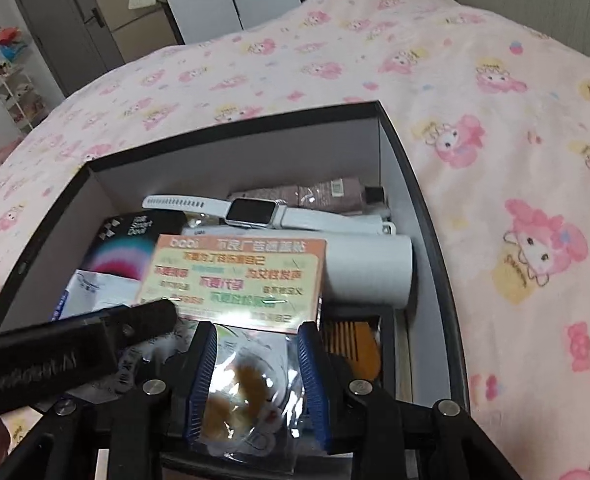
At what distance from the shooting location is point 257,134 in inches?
9.31

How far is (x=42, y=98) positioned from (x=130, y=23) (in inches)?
45.50

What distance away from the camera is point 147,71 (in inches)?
29.99

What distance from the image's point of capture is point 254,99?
467mm

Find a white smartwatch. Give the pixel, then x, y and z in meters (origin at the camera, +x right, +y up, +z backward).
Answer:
(255, 211), at (-0.031, 0.022, -0.238)

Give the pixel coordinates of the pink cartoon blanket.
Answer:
(505, 121)

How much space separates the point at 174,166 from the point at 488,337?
28.7cm

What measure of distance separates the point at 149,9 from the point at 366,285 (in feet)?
7.011

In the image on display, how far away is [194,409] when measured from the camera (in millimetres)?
69

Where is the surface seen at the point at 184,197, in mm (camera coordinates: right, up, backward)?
(-102, 40, -266)

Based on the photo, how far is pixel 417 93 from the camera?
1.204 feet

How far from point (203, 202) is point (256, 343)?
0.160 metres

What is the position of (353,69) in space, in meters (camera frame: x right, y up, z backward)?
(0.114, 0.308, -0.483)

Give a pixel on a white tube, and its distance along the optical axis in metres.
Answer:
(368,269), 0.155 metres

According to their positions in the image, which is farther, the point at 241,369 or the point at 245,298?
the point at 245,298

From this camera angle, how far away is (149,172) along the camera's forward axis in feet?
0.870

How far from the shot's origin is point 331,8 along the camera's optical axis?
0.709 meters

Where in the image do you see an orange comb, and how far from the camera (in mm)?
(353, 347), 151 mm

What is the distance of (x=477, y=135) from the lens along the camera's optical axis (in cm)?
26.6

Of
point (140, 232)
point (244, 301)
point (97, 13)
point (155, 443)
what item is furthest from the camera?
point (97, 13)

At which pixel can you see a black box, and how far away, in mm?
(416, 189), 145 mm

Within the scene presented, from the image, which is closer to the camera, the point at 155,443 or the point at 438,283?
the point at 155,443
